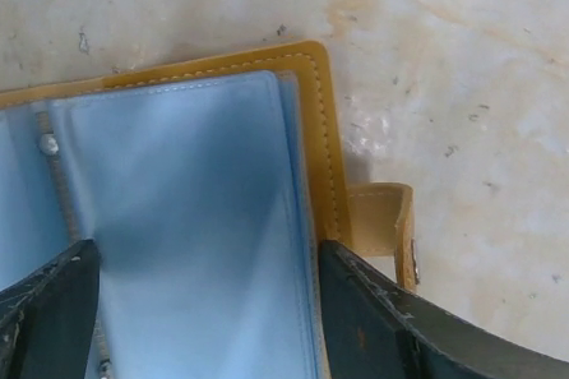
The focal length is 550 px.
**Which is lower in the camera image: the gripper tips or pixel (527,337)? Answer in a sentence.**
Pixel (527,337) is lower in the camera image.

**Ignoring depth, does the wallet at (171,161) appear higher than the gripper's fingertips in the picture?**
Yes.

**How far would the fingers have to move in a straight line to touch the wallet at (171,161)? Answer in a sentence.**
The distance from the fingertips to the wallet is 26 mm.

